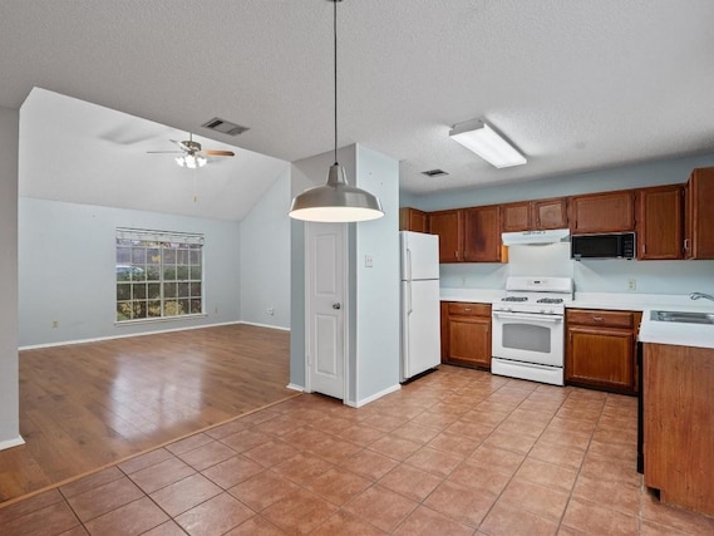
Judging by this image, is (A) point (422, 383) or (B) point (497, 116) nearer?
(B) point (497, 116)

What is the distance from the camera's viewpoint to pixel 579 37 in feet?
6.31

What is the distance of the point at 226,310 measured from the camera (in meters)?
8.73

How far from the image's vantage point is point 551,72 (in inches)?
89.7

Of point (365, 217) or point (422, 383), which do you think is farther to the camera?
point (422, 383)

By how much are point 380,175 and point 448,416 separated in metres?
2.37

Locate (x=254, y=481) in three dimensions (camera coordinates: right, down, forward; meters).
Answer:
(-0.62, 1.28, 2.27)

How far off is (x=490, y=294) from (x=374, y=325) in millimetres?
2228

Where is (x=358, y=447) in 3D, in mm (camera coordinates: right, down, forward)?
(8, 1282, 2703)

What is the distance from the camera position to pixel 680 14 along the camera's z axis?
1.77 m

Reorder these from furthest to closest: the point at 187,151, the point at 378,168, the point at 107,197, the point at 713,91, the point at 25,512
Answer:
the point at 107,197 > the point at 187,151 > the point at 378,168 > the point at 713,91 > the point at 25,512

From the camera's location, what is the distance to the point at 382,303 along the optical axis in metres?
3.85

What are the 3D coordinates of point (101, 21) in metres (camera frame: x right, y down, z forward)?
(-1.21, -1.16, 1.78)

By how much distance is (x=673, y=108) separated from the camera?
110 inches

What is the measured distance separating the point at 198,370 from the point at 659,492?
178 inches

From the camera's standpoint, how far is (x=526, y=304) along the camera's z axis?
434 centimetres

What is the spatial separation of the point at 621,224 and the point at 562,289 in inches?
36.9

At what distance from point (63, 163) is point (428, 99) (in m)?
5.71

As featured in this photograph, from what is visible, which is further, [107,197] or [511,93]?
[107,197]

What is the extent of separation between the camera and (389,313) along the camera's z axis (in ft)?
13.0

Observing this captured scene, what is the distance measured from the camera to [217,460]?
2.52 m

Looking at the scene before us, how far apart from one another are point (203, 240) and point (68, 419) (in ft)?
18.3

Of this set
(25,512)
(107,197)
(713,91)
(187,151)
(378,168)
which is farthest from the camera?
(107,197)
